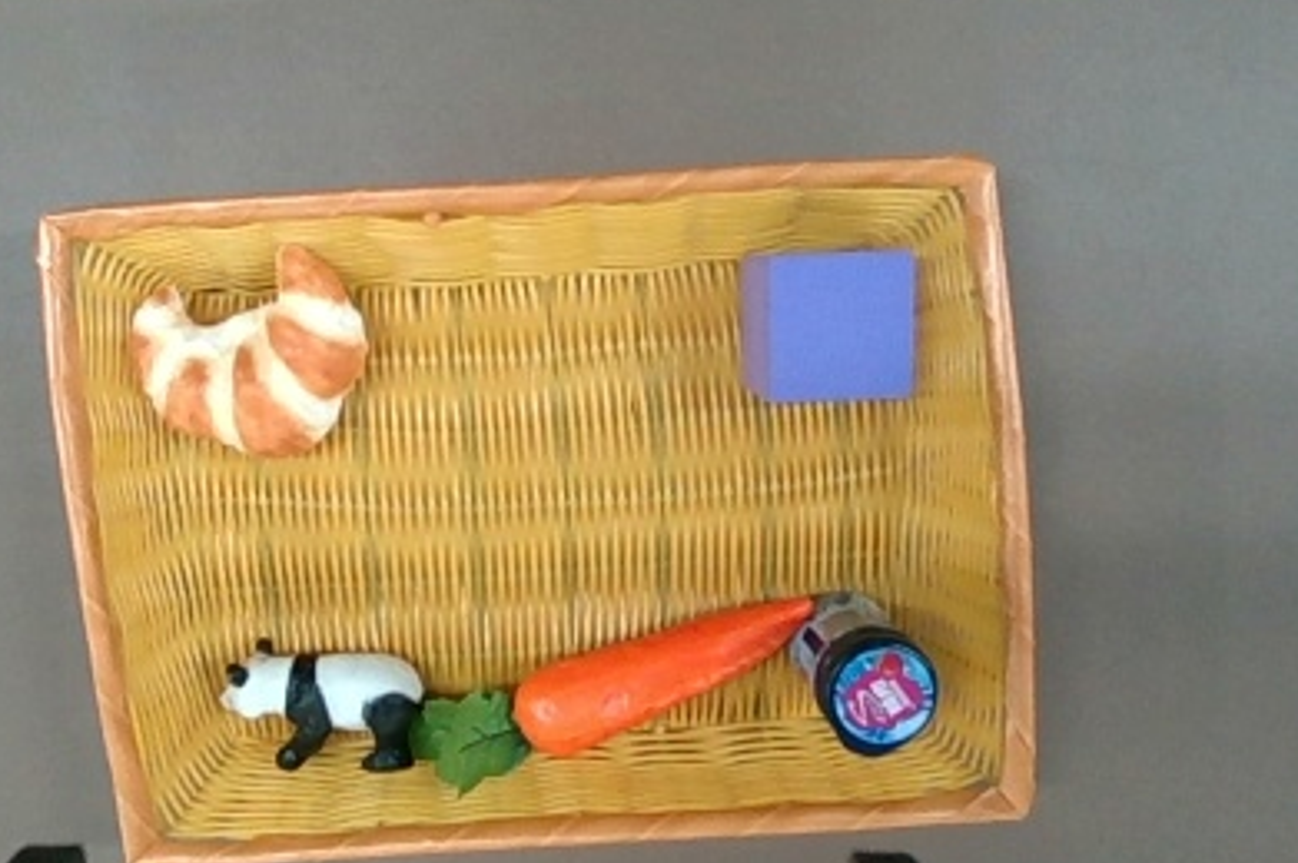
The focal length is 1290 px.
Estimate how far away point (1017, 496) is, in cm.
53.5
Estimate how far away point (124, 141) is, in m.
0.58
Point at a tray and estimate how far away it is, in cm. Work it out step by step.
Pixel: (542, 200)
Endpoints: (72, 545), (1026, 485)
Size in pixels = √((1026 − 72)² + (545 − 485)²) = 956 px
Actual size ≈ 39.9 cm
Distance from the camera = focal length × actual size / size in pixels = 1290 × 39.9 / 956 = 53.8 cm
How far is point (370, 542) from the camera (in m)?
0.60
